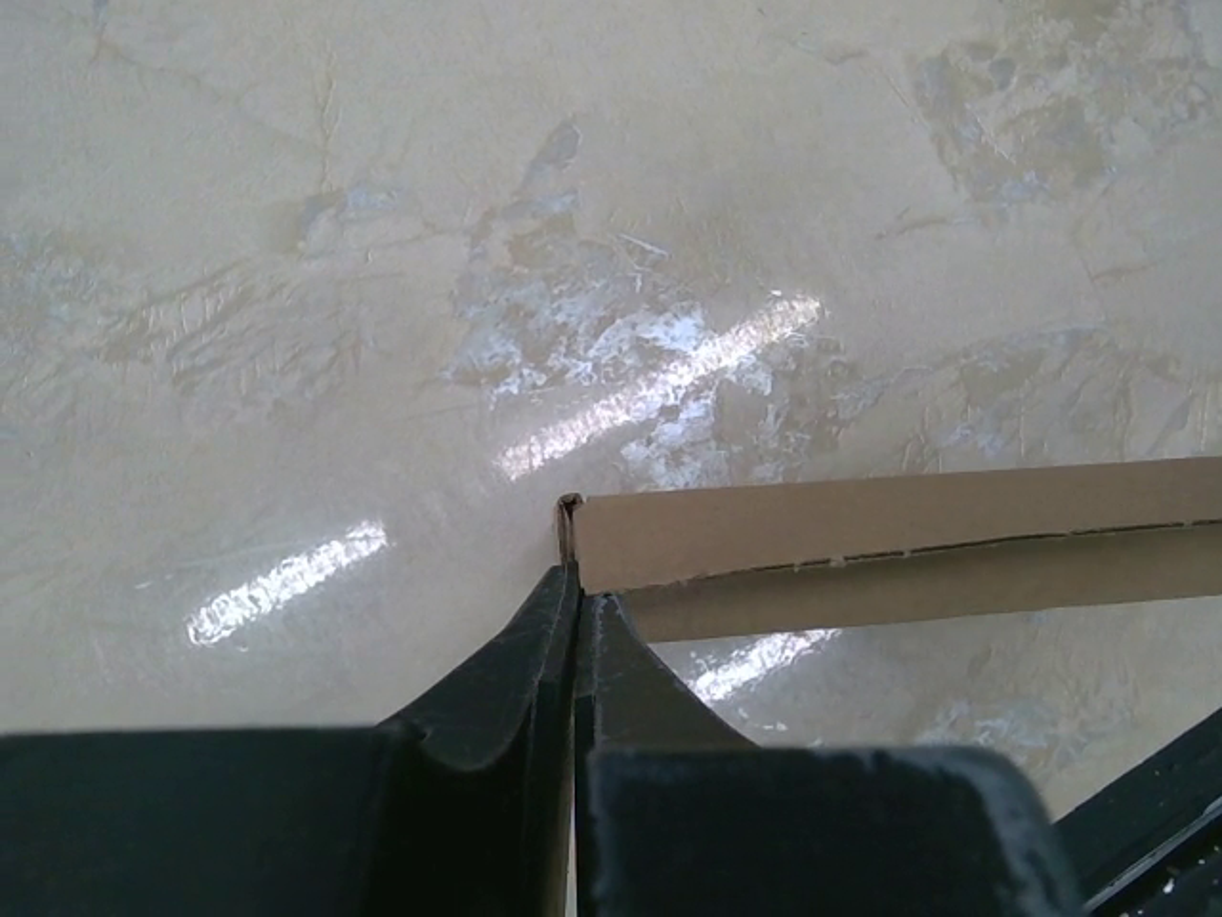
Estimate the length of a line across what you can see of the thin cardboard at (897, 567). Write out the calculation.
True size ≈ 3.2 cm
Edges: (892, 479), (901, 622)
Size in the image = sqrt((901 - 892)^2 + (622 - 479)^2) = 143 px
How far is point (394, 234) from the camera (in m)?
0.289
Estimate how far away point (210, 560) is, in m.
0.270
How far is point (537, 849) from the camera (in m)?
0.067
